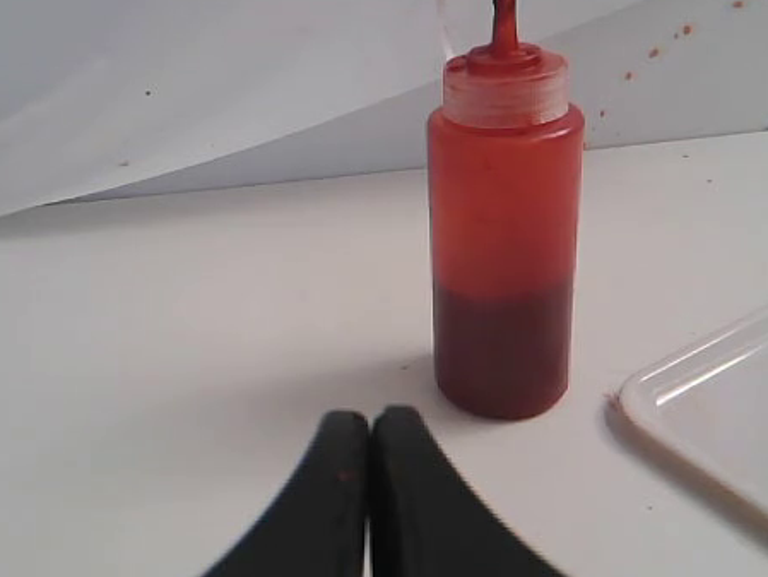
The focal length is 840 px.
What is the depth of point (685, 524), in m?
0.341
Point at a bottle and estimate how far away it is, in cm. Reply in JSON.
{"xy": [507, 132], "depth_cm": 34.2}
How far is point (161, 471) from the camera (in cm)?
38.9
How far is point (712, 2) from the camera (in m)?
0.634
